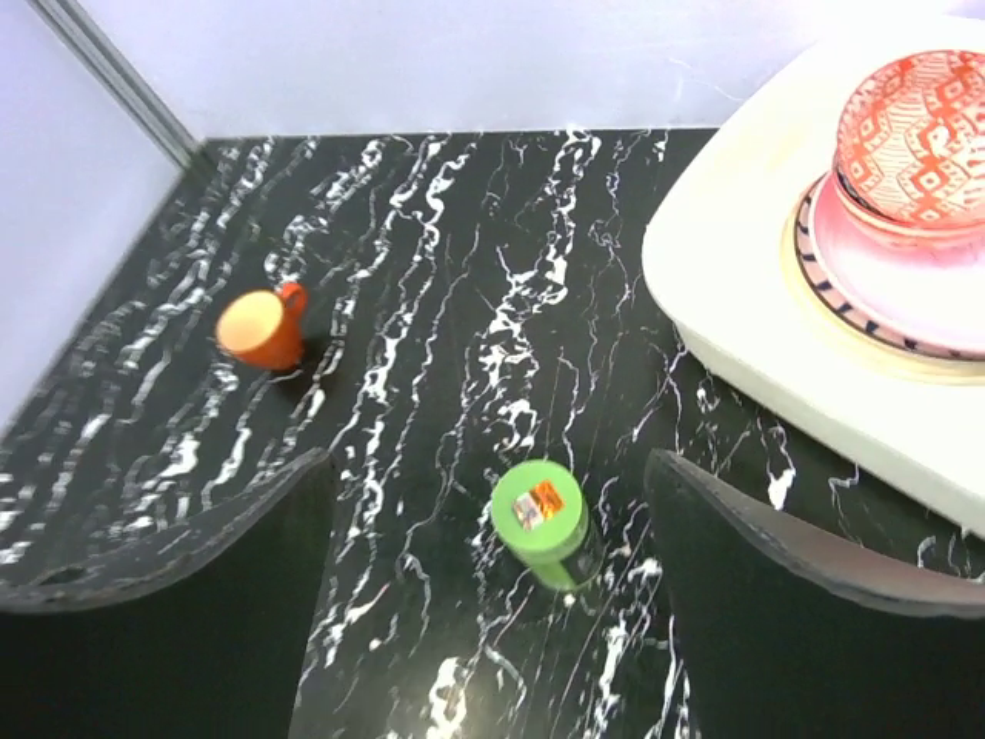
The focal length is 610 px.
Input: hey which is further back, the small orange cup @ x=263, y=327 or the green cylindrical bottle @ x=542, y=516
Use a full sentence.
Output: Of the small orange cup @ x=263, y=327 and the green cylindrical bottle @ x=542, y=516, the one sitting further away is the small orange cup.
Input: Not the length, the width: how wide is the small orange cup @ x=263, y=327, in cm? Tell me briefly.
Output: Measured across, the small orange cup @ x=263, y=327 comes to 7.0 cm.
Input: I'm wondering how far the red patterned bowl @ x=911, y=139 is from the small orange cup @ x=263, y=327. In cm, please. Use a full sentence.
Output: In the real scene, the small orange cup @ x=263, y=327 and the red patterned bowl @ x=911, y=139 are separated by 50.1 cm, point to point.
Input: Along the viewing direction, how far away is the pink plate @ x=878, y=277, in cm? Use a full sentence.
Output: From where the picture was taken, the pink plate @ x=878, y=277 is about 40.6 cm away.
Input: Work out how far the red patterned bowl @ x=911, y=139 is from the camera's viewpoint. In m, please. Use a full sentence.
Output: The camera sees the red patterned bowl @ x=911, y=139 at a depth of 0.400 m.
